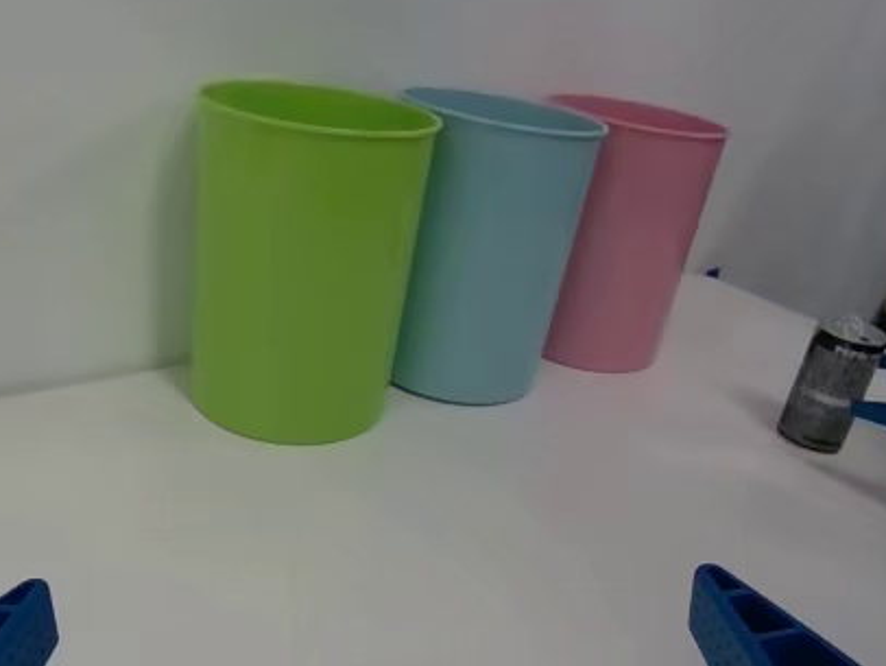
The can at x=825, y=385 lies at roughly 26 inches from the camera.
